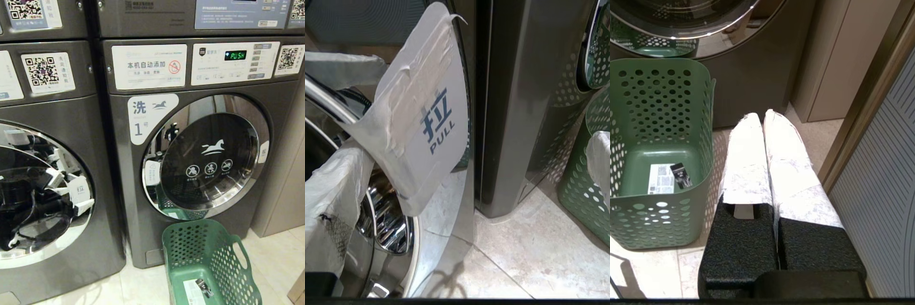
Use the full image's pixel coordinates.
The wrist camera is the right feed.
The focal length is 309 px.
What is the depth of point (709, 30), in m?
0.723
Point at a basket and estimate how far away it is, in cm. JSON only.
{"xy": [636, 153], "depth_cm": 90.9}
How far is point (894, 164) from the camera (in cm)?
49.7
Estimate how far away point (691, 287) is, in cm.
68.4
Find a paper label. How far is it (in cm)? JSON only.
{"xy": [661, 178], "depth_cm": 87.2}
